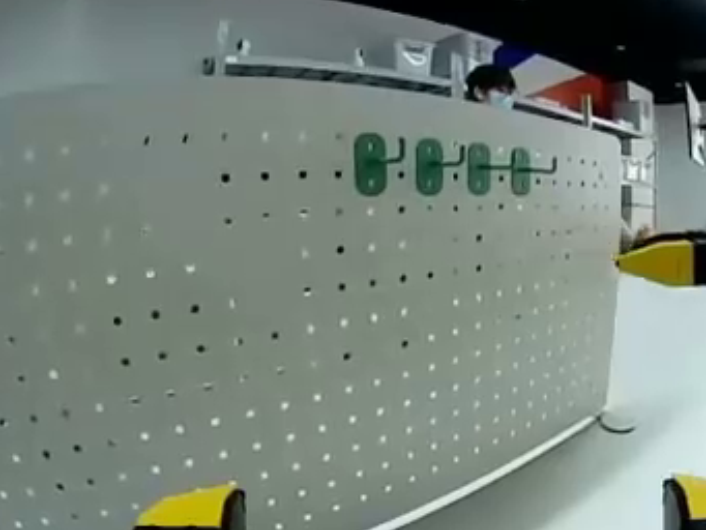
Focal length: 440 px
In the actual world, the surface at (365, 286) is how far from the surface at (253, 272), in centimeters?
Approx. 8.3 centimeters.

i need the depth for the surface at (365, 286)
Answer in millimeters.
Approx. 317 millimeters.

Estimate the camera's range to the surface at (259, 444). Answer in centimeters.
Approx. 29.1 centimeters.

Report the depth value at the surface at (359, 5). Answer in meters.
Approx. 2.906 meters.

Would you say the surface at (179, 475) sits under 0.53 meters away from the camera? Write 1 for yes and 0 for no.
1

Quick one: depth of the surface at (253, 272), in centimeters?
Approx. 27.9 centimeters.

